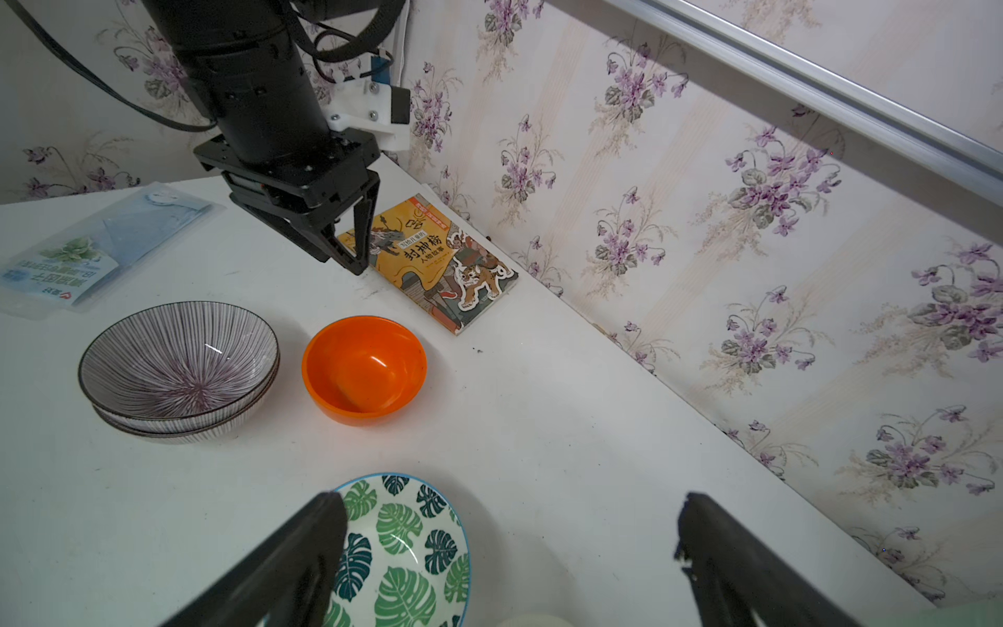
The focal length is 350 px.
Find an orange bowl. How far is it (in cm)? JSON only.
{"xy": [363, 358], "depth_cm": 38.4}
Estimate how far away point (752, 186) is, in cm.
44.7
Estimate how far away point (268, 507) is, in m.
0.284
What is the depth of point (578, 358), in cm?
53.2
